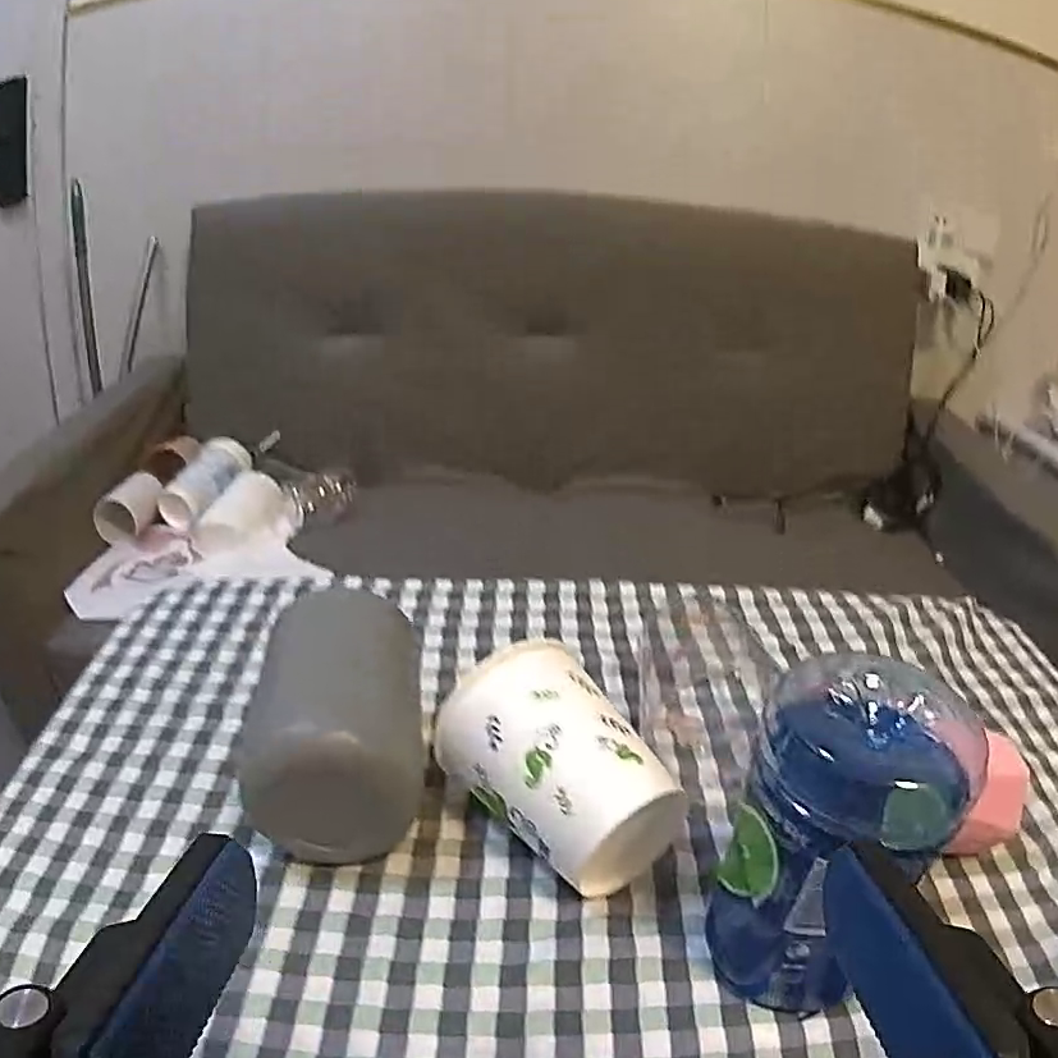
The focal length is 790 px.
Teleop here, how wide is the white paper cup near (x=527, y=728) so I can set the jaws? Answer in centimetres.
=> About 5.7 cm.
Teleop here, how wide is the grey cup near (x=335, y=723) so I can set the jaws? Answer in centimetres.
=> About 6.6 cm.
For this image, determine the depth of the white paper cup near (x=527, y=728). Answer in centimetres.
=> It's 28.0 cm away.
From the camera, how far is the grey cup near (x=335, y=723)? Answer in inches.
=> I'd say 10.5 in.
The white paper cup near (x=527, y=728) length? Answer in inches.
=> Best guess, 3.9 in.
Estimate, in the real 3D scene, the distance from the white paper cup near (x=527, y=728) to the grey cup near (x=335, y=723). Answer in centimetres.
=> About 6.8 cm.
